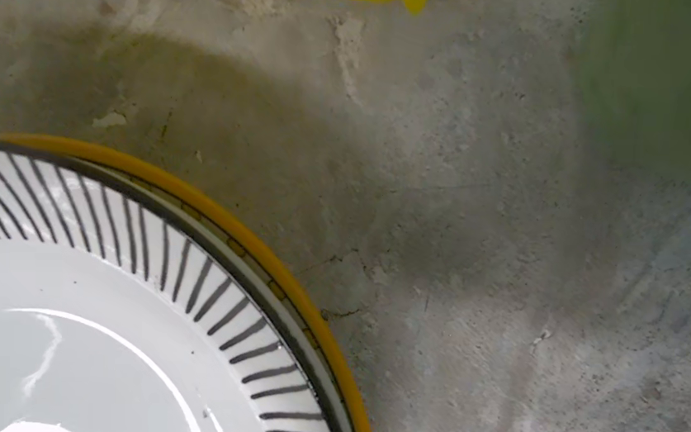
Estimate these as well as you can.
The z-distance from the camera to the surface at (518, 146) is 17.9 centimetres.
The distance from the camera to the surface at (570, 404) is 17.9 centimetres.
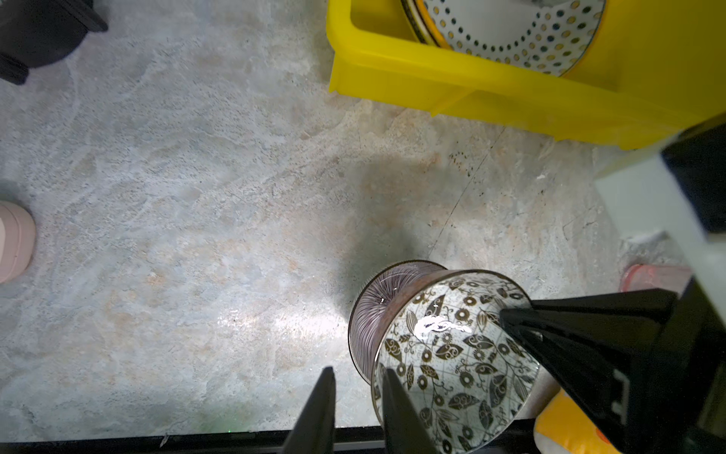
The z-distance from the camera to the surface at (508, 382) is 18.1 centimetres.
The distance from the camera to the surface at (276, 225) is 23.8 centimetres.
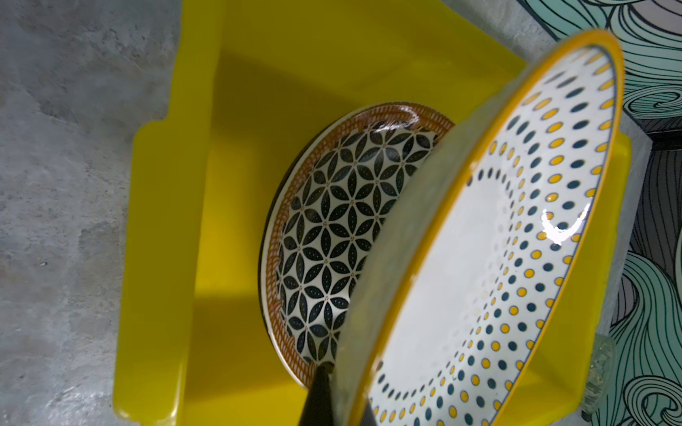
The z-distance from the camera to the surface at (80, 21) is 13.8 centimetres.
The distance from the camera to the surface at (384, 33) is 13.8 centimetres.
